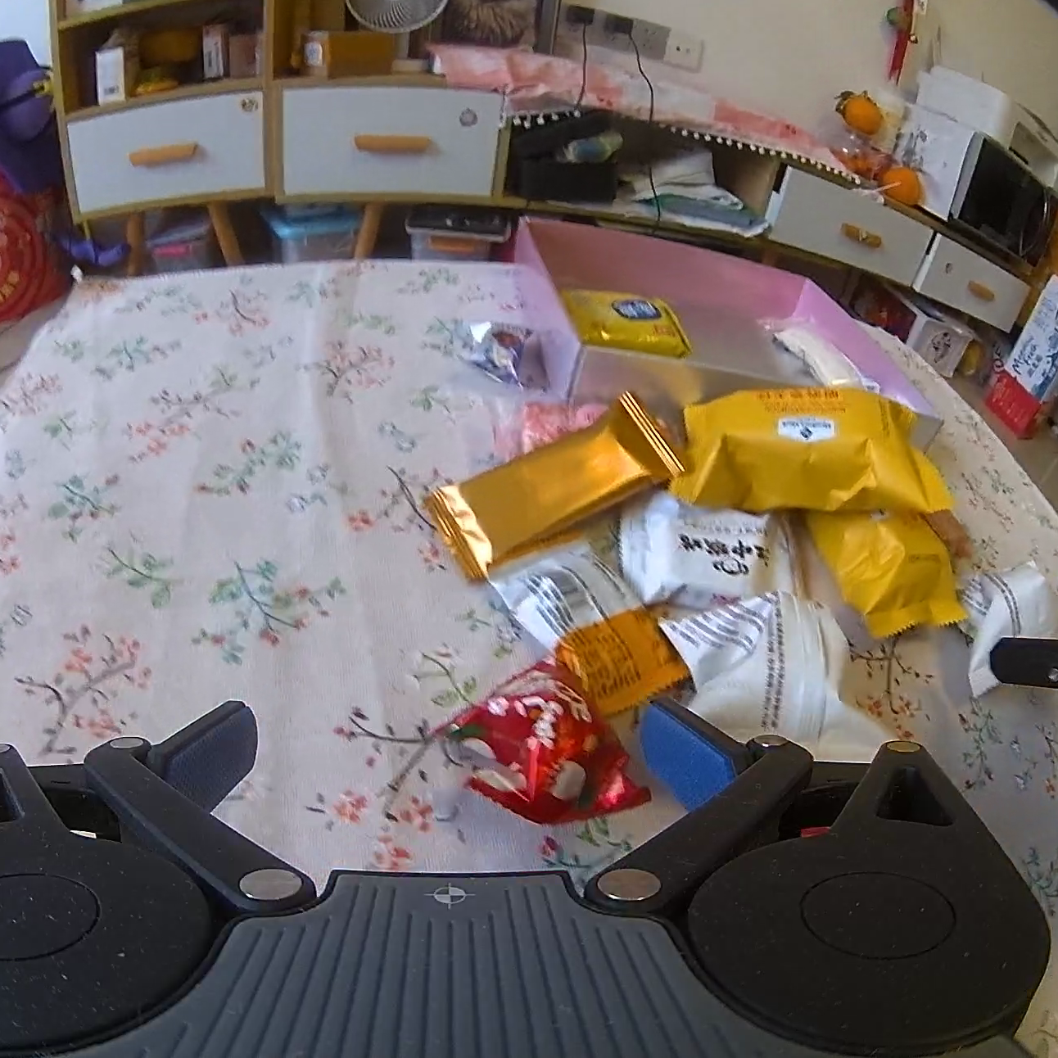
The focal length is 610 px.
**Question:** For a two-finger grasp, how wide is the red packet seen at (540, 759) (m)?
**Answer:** I'd put it at 0.038 metres.

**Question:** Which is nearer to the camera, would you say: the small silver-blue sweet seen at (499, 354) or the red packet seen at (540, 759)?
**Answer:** The red packet is closest.

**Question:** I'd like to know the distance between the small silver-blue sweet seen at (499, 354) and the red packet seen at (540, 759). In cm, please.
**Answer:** 22.5 centimetres or so.

